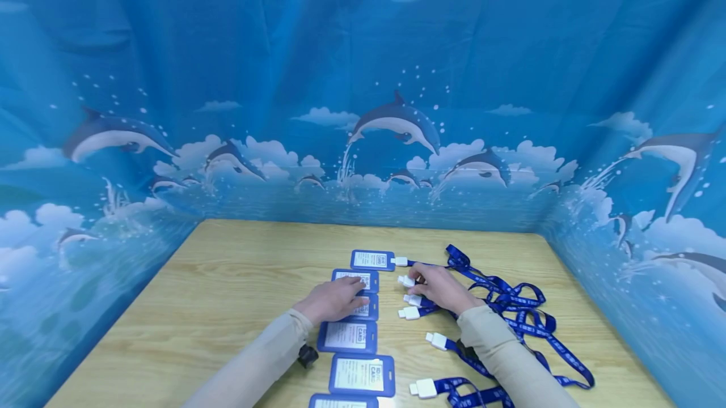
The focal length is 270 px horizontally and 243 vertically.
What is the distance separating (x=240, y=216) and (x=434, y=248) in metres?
0.563

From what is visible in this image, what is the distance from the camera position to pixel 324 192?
69.3 centimetres

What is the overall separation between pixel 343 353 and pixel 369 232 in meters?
0.360

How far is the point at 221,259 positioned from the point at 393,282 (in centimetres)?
42.6

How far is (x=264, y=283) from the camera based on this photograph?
609mm

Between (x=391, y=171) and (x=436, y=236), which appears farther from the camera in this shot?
(x=436, y=236)

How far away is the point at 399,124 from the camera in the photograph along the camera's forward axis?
0.554m

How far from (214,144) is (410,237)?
1.831 feet

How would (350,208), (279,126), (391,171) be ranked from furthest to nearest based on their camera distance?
(350,208) → (391,171) → (279,126)

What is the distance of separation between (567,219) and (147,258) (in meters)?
1.045

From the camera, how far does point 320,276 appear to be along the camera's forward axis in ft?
2.077

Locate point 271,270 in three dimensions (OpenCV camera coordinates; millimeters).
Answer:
(-221, 174, 642)

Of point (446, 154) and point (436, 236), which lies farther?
point (436, 236)

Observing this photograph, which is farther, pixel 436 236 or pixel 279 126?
pixel 436 236

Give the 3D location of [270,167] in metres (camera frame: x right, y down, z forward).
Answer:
(-0.220, -0.097, 0.634)

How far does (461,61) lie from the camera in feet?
1.536

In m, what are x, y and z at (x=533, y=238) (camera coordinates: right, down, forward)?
(0.495, 0.111, 0.783)

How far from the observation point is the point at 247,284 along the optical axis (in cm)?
60.7

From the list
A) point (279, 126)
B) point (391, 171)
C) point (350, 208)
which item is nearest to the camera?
point (279, 126)

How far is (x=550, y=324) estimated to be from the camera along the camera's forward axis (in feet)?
1.784

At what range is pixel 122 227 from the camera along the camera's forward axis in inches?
22.59

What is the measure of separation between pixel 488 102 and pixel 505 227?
42.8 centimetres

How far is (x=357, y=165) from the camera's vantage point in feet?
2.060
